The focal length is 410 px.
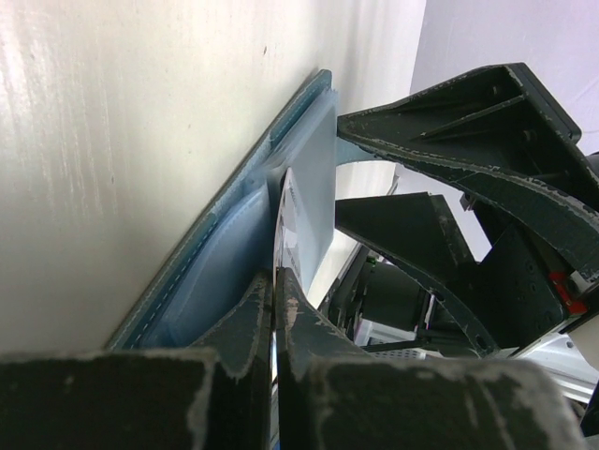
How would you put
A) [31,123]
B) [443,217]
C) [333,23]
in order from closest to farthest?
[31,123] < [333,23] < [443,217]

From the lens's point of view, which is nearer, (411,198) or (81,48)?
(81,48)

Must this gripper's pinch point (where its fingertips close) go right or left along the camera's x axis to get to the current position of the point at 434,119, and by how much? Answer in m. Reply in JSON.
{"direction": "right", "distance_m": 0.071}

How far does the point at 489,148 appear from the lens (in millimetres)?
176

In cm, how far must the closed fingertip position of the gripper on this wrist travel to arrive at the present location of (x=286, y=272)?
1.7

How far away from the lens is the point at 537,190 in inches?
5.89

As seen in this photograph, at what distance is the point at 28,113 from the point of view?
0.061 metres

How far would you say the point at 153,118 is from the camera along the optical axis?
88mm

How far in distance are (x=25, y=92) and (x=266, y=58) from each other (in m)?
0.088

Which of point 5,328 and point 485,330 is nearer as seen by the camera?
point 5,328

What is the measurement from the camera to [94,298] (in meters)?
0.083

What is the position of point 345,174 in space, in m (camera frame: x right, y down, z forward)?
(0.033, -0.036, 0.292)

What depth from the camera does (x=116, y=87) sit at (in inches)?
2.99

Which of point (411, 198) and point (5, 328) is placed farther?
point (411, 198)

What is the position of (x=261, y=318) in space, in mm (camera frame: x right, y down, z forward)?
(-9, 22, 94)

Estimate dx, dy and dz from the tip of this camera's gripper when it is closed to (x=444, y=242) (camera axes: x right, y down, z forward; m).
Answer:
(0.092, -0.009, 0.086)

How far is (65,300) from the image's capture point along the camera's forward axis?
76 millimetres

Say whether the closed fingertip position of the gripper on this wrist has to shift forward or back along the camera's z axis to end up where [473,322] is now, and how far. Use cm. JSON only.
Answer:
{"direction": "forward", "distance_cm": 6.5}

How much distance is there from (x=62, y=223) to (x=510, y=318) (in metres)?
0.209

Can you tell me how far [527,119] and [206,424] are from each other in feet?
0.604

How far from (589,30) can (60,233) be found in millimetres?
668

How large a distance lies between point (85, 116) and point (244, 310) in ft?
0.181

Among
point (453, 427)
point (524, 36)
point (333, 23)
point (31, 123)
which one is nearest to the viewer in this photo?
point (453, 427)

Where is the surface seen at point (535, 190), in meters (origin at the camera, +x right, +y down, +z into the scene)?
(0.086, -0.012, 0.150)

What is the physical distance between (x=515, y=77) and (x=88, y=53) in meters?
0.173

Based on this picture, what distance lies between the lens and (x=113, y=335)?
0.091 m

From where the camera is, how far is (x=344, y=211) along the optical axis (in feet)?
0.805
